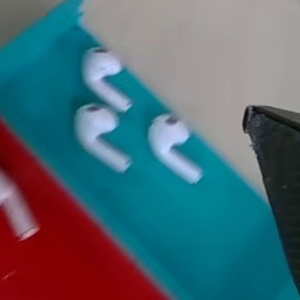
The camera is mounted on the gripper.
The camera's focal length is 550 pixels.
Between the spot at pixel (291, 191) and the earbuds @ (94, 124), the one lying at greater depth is the earbuds @ (94, 124).
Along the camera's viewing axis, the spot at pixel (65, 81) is 23.5 cm out.
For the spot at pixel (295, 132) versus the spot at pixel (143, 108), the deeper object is the spot at pixel (143, 108).
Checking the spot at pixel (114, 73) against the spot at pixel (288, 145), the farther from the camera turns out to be the spot at pixel (114, 73).
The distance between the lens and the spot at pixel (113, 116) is 23.6 cm.
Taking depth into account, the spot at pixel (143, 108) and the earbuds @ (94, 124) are 3.2 cm apart.
